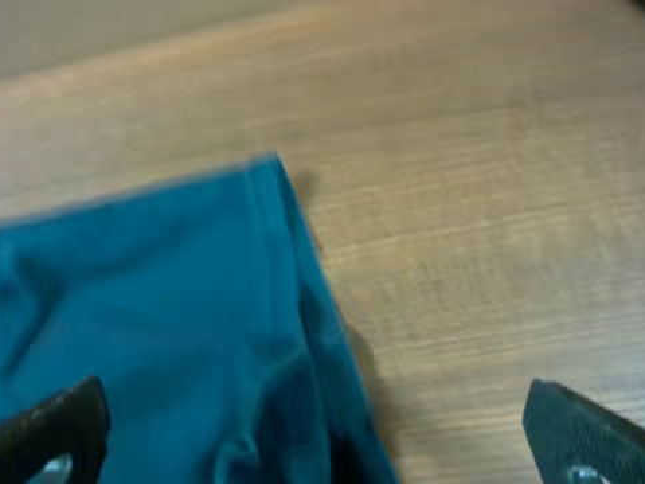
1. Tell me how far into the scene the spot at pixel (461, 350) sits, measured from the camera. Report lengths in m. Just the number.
0.163
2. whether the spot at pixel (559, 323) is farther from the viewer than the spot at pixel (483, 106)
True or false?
false
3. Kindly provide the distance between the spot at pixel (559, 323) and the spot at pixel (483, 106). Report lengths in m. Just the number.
0.111
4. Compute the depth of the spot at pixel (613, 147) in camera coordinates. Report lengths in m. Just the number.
0.191
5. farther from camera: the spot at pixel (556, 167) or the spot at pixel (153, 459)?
spot at pixel (556, 167)
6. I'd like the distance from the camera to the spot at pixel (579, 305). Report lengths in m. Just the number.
0.163
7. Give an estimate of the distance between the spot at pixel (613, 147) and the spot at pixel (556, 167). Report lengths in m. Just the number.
0.027
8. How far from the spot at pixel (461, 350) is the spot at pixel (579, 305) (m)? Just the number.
0.048
